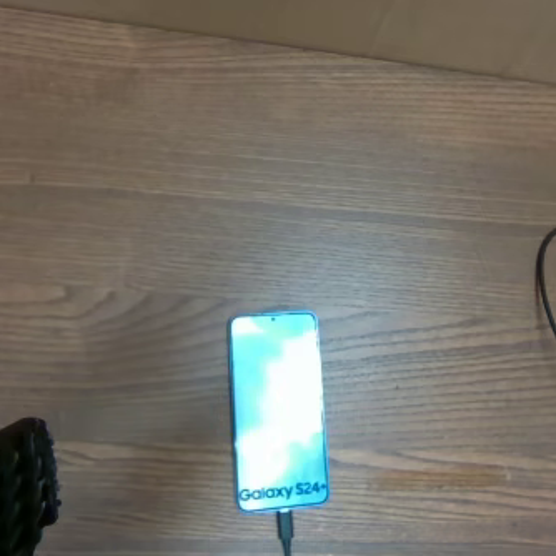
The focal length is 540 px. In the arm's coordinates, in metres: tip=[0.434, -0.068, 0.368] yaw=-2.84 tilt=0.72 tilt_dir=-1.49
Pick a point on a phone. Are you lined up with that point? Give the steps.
Phone: at (273, 338)
Spot straight below the gripper: (229, 400)
Offset right in the picture ≈ 0.035 m
Offset up in the picture ≈ 0.052 m
Picture right, in the arm's axes = (cos(yaw), sin(yaw)) = (cos(-2.84), sin(-2.84)) = (-0.955, -0.297)
Picture up, in the arm's axes = (-sin(yaw), cos(yaw)) = (0.297, -0.955)
Move = offset right * picture right + offset up * picture up = 0.035 * (-0.955, -0.297) + 0.052 * (0.297, -0.955) = (-0.018, -0.060) m
Target = tip + move = (0.434, -0.068) + (-0.018, -0.060) = (0.416, -0.128) m
Length of the move = sqrt((-0.018)^2 + (-0.060)^2) = 0.063 m
Lined up (within 0.02 m)? 0.063 >= 0.02, so no
